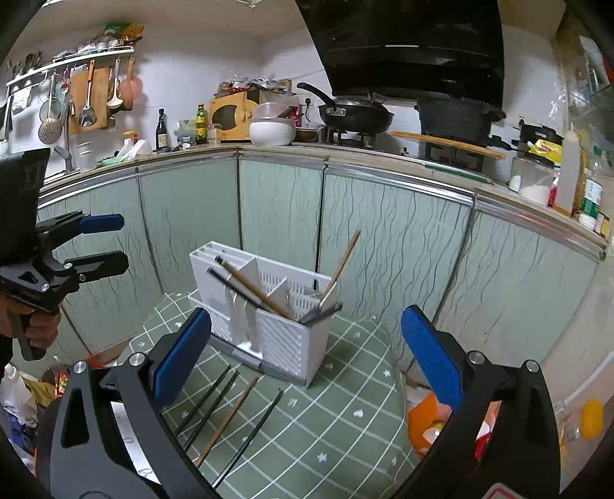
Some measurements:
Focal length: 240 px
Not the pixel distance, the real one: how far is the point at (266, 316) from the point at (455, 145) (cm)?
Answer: 70.1 cm
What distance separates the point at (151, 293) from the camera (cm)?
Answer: 81.5 cm
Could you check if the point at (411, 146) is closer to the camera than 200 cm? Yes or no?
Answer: yes
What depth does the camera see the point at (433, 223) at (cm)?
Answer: 53.7 cm
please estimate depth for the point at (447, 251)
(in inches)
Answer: 20.9 in
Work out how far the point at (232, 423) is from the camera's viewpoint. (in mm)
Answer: 271 mm
